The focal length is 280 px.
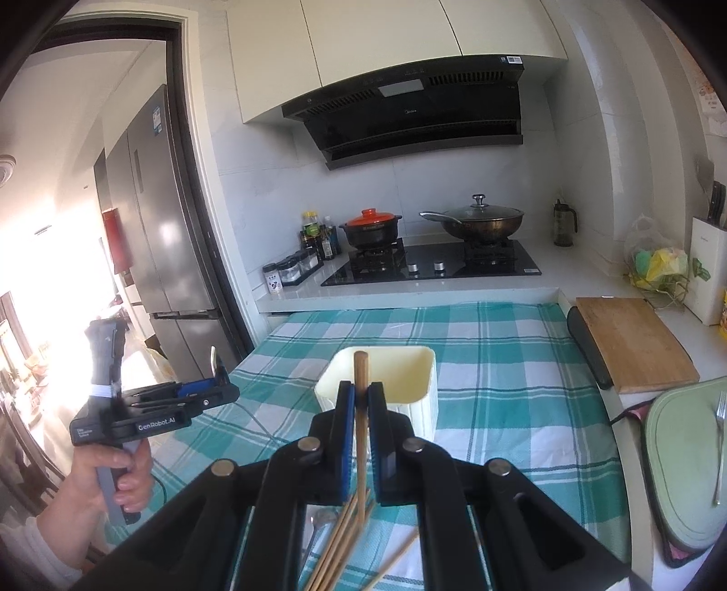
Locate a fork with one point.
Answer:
[720, 451]

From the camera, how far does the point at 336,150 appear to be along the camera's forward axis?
110.8 centimetres

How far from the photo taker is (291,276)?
1.089 m

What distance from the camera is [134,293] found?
6.484 ft

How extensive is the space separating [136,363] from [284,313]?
11.594 ft

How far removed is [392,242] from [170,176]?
958 mm

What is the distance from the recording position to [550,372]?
449mm

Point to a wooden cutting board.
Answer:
(632, 346)

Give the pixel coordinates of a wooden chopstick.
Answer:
(361, 378)

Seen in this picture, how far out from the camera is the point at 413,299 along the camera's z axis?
0.805m

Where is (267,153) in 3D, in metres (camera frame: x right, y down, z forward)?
(-0.412, -0.724, 1.061)

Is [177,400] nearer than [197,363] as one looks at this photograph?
Yes

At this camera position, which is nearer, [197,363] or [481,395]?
[481,395]

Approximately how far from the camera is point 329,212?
1.370 meters

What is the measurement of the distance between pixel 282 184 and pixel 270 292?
0.532 m

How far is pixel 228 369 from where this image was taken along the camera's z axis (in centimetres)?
122.6

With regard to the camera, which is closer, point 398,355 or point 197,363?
point 398,355

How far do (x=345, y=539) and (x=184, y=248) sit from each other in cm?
113.5

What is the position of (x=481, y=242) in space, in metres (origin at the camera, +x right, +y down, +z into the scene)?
(0.417, -0.248, 0.868)

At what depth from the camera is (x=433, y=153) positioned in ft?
3.513
